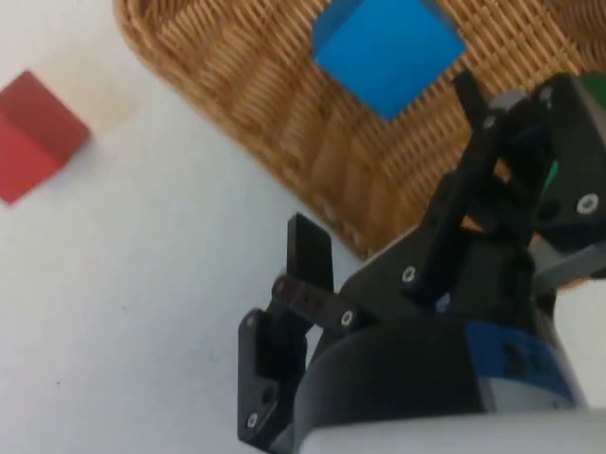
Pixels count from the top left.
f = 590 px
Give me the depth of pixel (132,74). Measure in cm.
34.9cm
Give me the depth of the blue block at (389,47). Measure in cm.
24.6cm
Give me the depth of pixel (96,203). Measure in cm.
40.3cm
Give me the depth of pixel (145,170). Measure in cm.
38.7cm
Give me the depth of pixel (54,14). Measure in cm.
32.9cm
